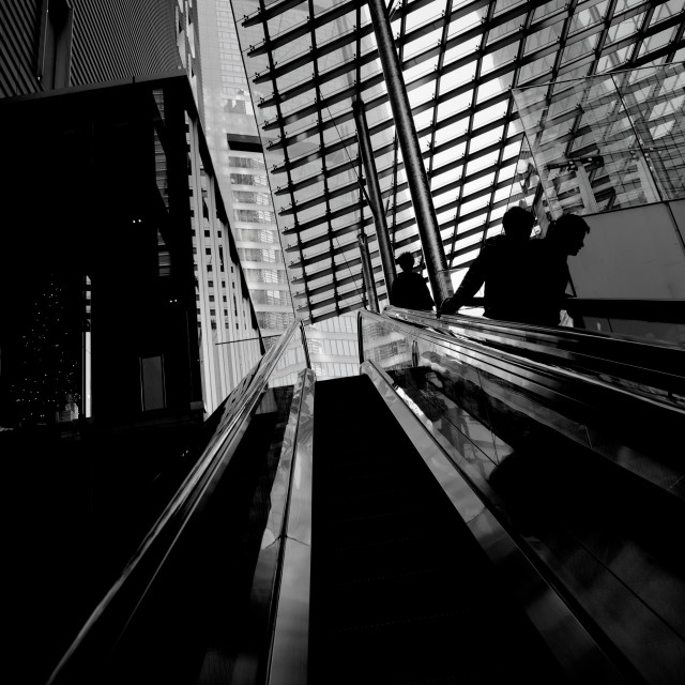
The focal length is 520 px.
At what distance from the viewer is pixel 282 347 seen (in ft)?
16.2

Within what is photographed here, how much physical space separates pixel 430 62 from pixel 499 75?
114 inches

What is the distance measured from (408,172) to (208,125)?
4.42 meters

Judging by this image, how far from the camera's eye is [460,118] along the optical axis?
21.4 m

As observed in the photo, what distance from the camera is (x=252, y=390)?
10.2 ft

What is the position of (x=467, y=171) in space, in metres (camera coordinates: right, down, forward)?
(5.86, -8.02, 24.62)

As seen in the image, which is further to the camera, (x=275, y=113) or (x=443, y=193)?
(x=443, y=193)

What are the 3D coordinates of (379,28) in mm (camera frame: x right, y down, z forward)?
(898, -7643, 12750)

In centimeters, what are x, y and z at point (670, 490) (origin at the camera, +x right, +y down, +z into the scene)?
(117, 53, 187)

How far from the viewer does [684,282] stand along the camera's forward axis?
6.78 metres

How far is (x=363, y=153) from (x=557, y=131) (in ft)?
41.5

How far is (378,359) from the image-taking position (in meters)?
8.05

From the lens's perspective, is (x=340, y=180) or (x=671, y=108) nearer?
(x=671, y=108)

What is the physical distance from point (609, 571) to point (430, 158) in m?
23.6

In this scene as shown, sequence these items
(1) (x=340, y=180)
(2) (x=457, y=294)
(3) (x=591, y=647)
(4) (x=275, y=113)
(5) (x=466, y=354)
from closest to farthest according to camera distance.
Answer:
(3) (x=591, y=647), (5) (x=466, y=354), (2) (x=457, y=294), (4) (x=275, y=113), (1) (x=340, y=180)

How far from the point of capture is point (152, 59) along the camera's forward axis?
14.7 meters

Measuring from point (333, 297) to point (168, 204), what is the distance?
89.6 ft

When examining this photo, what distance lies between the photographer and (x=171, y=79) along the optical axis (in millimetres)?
7469

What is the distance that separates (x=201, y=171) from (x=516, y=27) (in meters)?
14.0

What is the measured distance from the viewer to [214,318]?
32.0ft

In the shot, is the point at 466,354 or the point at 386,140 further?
the point at 386,140

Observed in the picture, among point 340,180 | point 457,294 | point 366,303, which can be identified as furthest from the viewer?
point 366,303

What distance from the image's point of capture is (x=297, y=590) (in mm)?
2258
